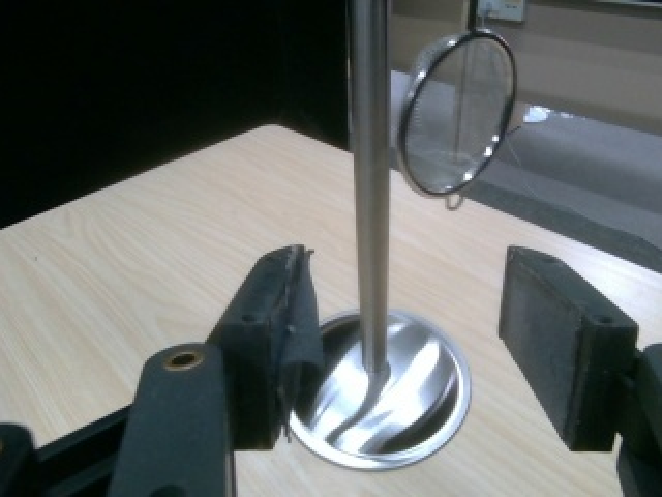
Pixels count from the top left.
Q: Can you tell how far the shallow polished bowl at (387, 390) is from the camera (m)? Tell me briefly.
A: Around 0.332 m.
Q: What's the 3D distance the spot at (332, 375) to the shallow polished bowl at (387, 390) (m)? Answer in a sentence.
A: I'd say 0.044 m.
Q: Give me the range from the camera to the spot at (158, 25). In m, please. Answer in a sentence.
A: I'd estimate 0.881 m.
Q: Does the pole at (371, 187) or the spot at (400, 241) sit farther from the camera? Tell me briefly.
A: The spot at (400, 241), I'd say.
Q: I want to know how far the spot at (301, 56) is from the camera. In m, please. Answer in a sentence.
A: The camera is 1.212 m from the spot at (301, 56).
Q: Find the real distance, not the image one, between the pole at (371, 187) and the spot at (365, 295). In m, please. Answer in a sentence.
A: It's about 0.077 m.
